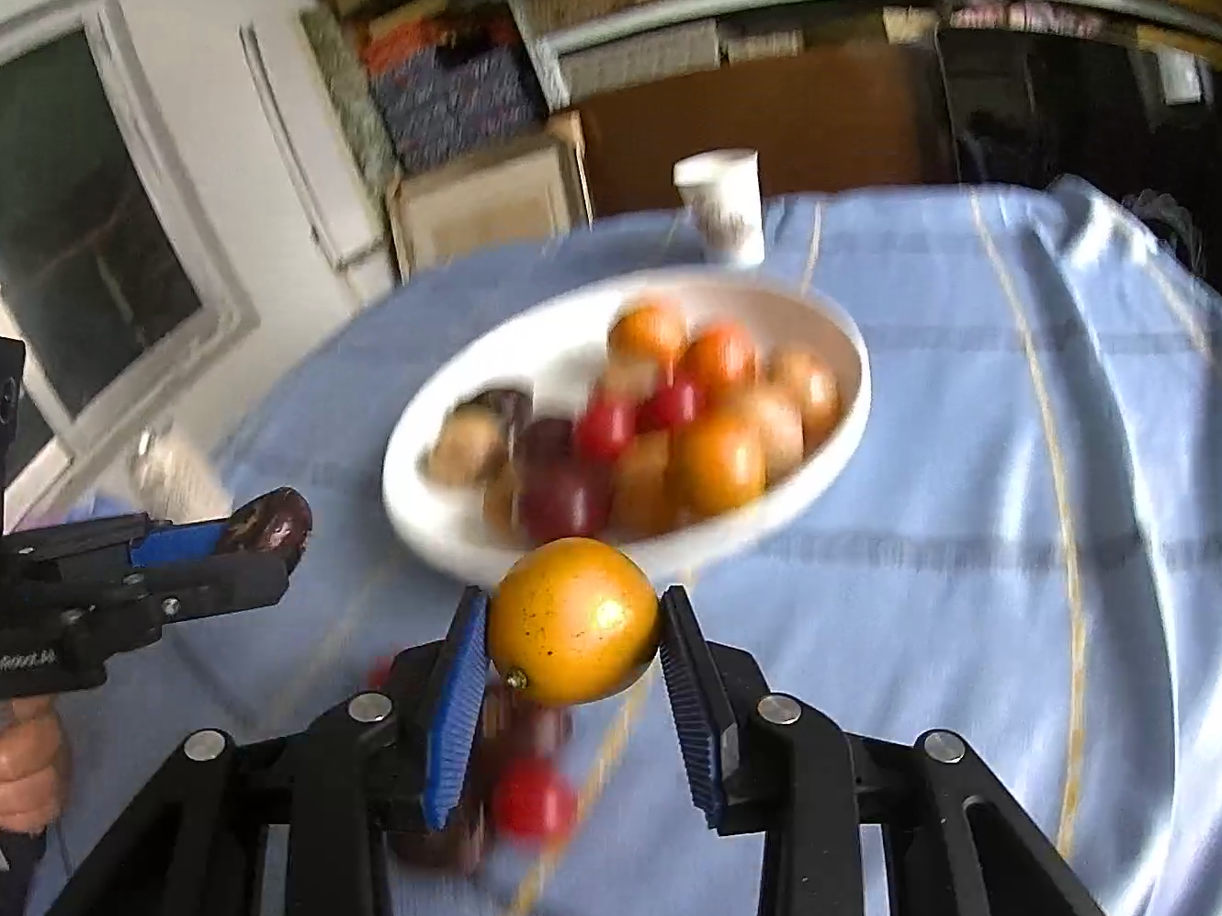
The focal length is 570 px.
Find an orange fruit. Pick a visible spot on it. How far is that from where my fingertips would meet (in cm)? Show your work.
Where the fingertips would meet: at (582, 616), depth ≈ 12.9 cm
Orange fruit: at (571, 622), depth ≈ 10.5 cm
Forward = object depth - fingertip depth = 10.5 - 12.9 = -2.4 cm
Right of the fingertips ≈ -0.2 cm
Down from the fingertips ≈ -0.6 cm
Distance = √(forward² + right² + down²) = √((-2.4)² + (-0.2)² + (-0.6)²) = 2.5 cm
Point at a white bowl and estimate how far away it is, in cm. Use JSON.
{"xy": [550, 348], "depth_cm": 38.6}
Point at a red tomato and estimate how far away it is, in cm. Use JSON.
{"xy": [535, 805], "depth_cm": 14.8}
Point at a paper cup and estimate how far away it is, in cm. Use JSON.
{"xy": [718, 183], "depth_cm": 40.8}
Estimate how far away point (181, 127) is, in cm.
100.1
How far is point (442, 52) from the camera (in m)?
1.322
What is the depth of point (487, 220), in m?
1.416
